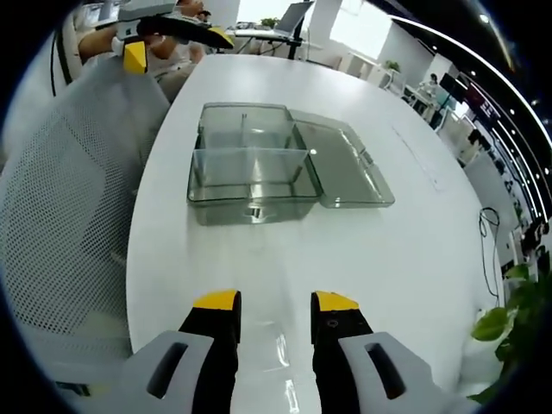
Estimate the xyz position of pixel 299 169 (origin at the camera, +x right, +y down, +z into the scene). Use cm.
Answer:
(2.6, -4.6, 19.8)

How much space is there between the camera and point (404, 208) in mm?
246

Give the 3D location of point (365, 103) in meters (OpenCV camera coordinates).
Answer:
(0.293, -0.357, 0.474)

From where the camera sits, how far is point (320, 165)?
206 millimetres

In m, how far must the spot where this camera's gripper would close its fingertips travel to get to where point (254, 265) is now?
0.04

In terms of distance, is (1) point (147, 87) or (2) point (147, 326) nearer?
(2) point (147, 326)

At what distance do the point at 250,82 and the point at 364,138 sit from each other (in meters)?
0.30

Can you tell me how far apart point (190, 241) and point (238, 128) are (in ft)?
0.58

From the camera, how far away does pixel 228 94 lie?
1.039ft

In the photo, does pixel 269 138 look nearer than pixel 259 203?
No

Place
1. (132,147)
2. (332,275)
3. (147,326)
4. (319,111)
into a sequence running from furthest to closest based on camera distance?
(319,111), (132,147), (332,275), (147,326)

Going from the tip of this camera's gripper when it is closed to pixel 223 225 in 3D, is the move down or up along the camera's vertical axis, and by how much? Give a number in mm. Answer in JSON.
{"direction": "up", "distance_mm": 48}

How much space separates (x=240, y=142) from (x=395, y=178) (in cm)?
27.4

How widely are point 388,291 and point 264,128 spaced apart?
0.28 meters

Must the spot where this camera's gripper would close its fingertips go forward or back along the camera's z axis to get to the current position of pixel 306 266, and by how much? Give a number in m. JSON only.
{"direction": "forward", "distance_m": 0.045}

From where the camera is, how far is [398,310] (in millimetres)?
159

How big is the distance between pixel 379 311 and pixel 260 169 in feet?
0.71

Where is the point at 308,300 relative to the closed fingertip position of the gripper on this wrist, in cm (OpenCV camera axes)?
(2.5, 2.1, 2.8)

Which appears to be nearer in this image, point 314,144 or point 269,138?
point 314,144

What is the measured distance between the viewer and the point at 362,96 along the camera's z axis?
1.691 ft

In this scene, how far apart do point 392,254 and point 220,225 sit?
0.21 meters

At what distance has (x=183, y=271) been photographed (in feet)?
0.47

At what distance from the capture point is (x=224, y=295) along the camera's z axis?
3.72 inches

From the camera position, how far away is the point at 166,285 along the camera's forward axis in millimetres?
133

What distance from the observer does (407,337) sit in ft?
0.46

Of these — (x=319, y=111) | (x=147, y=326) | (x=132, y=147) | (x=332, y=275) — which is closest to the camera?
(x=147, y=326)

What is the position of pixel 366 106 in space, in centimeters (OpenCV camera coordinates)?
(28.6, -33.1, 45.7)
